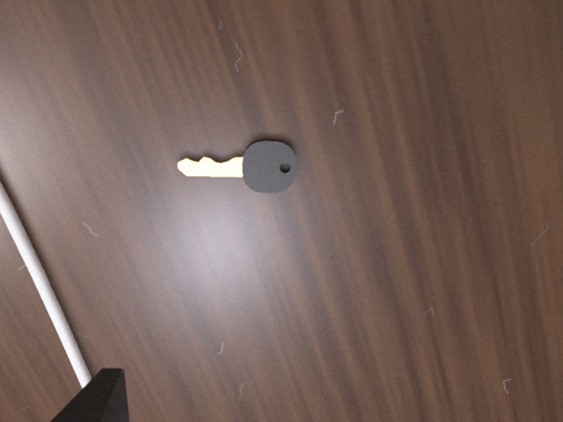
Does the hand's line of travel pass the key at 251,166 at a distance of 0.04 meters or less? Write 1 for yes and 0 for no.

1

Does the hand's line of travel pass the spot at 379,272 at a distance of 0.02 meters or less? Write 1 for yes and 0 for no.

0

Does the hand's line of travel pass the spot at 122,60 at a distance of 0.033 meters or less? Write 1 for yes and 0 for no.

0

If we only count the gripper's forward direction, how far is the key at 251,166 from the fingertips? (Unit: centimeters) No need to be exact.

11 centimeters

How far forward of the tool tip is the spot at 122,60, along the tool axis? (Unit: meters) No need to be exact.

0.11 meters

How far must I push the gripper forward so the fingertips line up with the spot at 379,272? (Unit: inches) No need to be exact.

4 inches

